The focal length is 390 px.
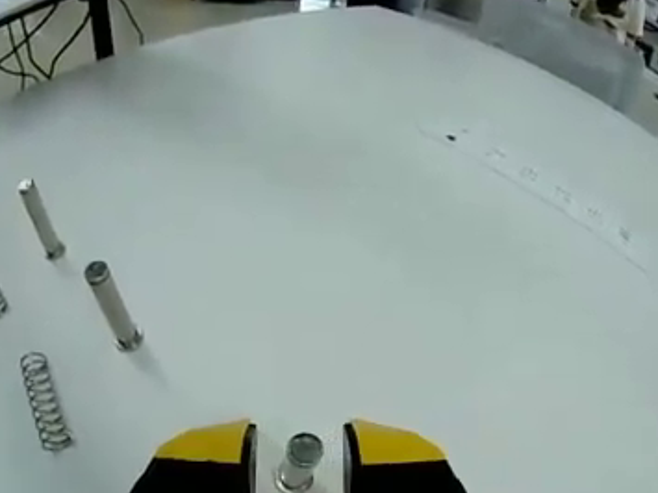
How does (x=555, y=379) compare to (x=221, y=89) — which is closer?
(x=555, y=379)

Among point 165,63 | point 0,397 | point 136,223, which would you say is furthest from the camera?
point 165,63

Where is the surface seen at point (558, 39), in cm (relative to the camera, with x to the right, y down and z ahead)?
(63.4, -54.8, 81.3)

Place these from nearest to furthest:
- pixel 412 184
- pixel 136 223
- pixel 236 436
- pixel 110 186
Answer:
pixel 236 436, pixel 136 223, pixel 110 186, pixel 412 184

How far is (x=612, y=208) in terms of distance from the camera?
0.366 metres

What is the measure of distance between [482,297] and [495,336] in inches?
1.19

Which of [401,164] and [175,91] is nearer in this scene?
[401,164]

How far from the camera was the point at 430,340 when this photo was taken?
0.709ft

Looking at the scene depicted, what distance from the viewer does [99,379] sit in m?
0.167

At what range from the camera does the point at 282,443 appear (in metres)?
0.163

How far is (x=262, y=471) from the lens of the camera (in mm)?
152

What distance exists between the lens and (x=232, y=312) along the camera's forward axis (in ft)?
0.692

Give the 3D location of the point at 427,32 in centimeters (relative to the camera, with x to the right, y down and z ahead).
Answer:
(24.5, -50.6, 81.5)

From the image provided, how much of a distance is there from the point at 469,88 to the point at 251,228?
460mm

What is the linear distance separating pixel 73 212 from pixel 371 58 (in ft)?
1.640

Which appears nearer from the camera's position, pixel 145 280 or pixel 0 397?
pixel 0 397

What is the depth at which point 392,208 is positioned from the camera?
0.296m

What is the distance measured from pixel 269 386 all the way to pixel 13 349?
5.93 inches

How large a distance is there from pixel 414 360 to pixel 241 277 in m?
0.111

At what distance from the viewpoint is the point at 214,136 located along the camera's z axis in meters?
0.341

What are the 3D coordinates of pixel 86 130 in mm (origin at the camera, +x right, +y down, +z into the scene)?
(-245, -121, 332)

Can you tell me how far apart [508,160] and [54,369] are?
1.447 feet

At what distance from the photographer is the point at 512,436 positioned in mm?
177
